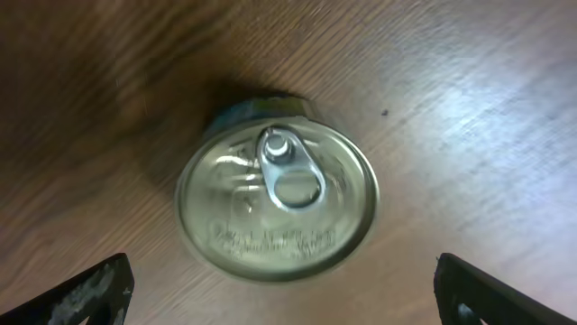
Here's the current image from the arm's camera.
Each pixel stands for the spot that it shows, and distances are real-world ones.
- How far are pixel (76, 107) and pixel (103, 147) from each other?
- 1.9 cm.
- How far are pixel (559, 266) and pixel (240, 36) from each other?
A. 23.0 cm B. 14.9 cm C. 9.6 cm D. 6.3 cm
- A.
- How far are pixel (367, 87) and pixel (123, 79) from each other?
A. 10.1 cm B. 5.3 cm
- A.
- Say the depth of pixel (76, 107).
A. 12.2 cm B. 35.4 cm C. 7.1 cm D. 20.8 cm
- A.
